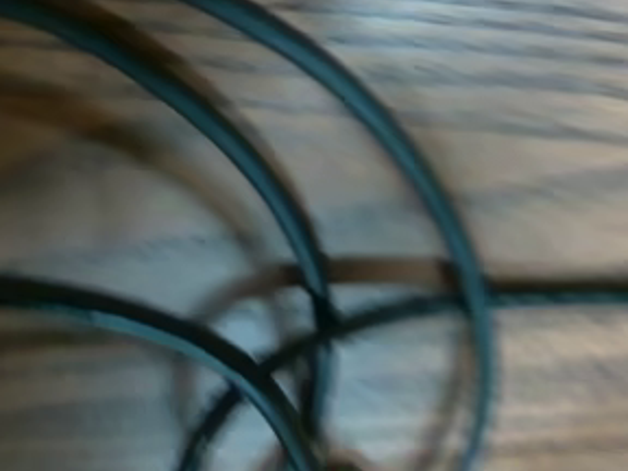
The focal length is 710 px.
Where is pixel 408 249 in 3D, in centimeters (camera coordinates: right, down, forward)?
(1.6, 0.3, 12.1)

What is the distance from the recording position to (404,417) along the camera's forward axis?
0.139m

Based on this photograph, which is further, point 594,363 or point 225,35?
point 594,363

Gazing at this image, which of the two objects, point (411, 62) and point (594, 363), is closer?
point (411, 62)

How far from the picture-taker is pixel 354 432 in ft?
0.457

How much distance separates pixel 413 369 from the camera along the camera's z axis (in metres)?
0.133

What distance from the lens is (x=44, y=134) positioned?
0.345 ft

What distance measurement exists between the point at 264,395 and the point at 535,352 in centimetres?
5.1

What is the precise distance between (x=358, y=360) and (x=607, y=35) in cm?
6.7

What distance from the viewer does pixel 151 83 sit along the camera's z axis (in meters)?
0.103

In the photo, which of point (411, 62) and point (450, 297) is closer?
point (411, 62)

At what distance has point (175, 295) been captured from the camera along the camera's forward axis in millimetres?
121

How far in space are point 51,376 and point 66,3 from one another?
6.6 cm

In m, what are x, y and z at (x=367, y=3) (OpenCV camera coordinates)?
(0.007, -0.032, 0.102)

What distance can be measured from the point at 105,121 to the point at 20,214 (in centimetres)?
2.2

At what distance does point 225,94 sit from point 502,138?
4.3cm

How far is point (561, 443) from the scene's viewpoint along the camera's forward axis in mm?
146

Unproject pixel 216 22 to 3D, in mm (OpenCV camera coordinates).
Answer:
(-14, -30, 101)

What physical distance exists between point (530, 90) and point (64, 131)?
7.0 centimetres

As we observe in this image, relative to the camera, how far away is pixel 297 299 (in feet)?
0.404

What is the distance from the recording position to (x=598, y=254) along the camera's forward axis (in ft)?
0.409
